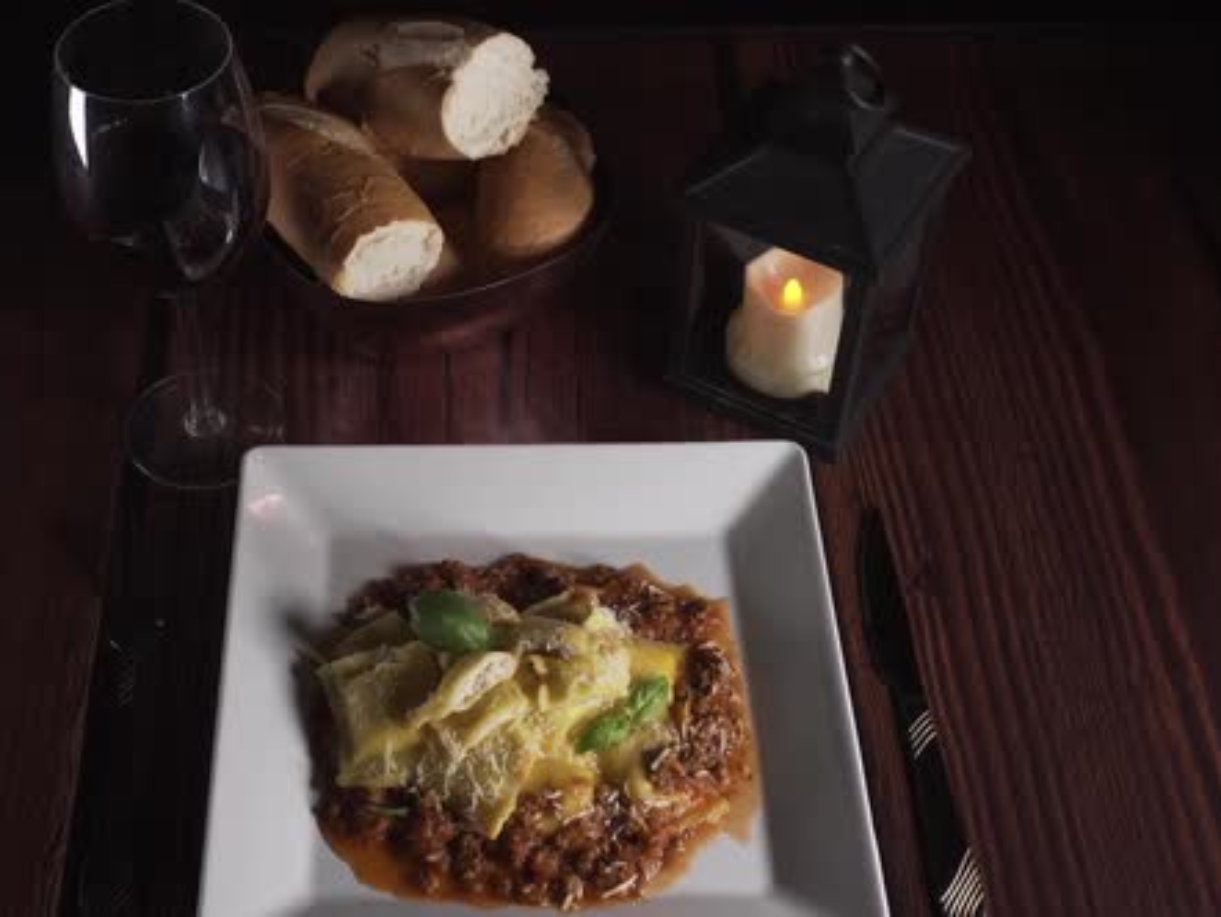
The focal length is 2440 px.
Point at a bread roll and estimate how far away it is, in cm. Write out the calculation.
Location: (429, 84)
Opposite edges: (310, 64), (540, 100)
Size in pixels = √((540 − 310)² + (100 − 64)²) = 233 px
Physical size ≈ 11.0 cm
Depth = focal length × physical size ÷ size in pixels = 2440 × 11.0 ÷ 233 = 115.2 cm
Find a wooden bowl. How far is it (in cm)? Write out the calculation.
Location: (448, 305)
Opposite edges: (313, 313), (600, 241)
Size in pixels = √((600 − 313)² + (313 − 241)²) = 296 px
Physical size ≈ 13.7 cm
Depth = focal length × physical size ÷ size in pixels = 2440 × 13.7 ÷ 296 = 112.9 cm
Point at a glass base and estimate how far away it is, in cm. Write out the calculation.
Location: (200, 429)
Opposite edges: (128, 448), (280, 407)
Size in pixels = √((280 − 128)² + (448 − 407)²) = 157 px
Physical size ≈ 7.4 cm
Depth = focal length × physical size ÷ size in pixels = 2440 × 7.4 ÷ 157 = 115.0 cm
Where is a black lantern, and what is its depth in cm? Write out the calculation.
Location: (810, 258)
Opposite edges: (761, 418), (866, 53)
Size in pixels = √((866 − 761)² + (418 − 53)²) = 380 px
Physical size ≈ 16.3 cm
Depth = focal length × physical size ÷ size in pixels = 2440 × 16.3 ÷ 380 = 104.7 cm
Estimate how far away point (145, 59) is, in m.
1.023
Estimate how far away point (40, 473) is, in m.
1.126
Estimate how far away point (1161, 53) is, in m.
1.318
